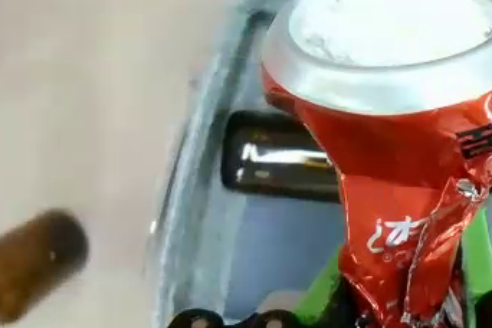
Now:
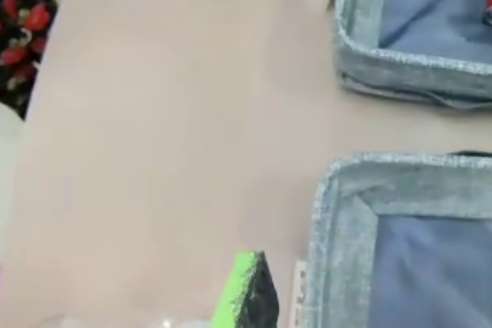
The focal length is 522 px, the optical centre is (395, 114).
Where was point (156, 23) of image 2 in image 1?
out of view
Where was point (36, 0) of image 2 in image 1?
out of view
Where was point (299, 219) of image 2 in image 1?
out of view
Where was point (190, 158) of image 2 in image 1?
out of view
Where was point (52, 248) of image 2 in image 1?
out of view
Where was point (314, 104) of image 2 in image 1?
out of view
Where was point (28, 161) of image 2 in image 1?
out of view
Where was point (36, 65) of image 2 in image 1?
out of view
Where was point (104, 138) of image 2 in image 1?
out of view
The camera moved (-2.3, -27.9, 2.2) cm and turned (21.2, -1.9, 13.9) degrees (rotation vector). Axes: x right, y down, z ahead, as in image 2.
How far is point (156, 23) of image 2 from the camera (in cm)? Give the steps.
In image 1: out of view, so can't triangulate
Depth by eye ≈ 47.1 cm
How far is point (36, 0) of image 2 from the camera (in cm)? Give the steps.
In image 1: out of view, so can't triangulate
Depth by eye ≈ 76.4 cm
